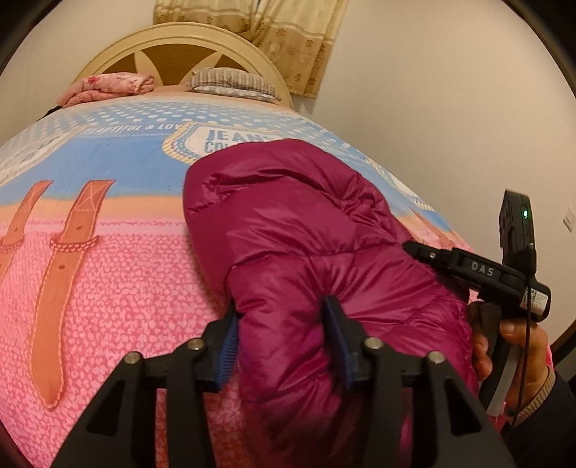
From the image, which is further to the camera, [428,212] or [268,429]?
[428,212]

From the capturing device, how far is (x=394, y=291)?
0.144 metres

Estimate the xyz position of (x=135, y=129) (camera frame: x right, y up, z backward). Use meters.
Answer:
(-0.366, 0.291, -0.402)

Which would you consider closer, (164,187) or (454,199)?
(164,187)

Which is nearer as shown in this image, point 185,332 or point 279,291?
point 279,291

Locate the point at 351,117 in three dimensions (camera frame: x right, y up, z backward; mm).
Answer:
(613, 1142, -1654)

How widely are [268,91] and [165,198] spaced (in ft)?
4.405

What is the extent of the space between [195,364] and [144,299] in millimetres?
107

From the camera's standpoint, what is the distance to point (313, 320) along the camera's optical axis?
0.359ft

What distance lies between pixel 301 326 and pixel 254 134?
1.891ft

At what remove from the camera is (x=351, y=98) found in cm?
159.2

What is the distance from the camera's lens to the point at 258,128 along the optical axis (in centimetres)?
62.1

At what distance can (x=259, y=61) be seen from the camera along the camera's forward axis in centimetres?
120.1

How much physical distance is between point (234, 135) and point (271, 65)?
1309 mm

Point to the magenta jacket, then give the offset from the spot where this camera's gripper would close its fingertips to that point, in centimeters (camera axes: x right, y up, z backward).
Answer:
(306, 234), offset (1.6, 4.2, -1.0)

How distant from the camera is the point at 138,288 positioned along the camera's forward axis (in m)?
0.148

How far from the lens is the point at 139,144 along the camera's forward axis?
34.7 cm

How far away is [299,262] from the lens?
12.6 cm
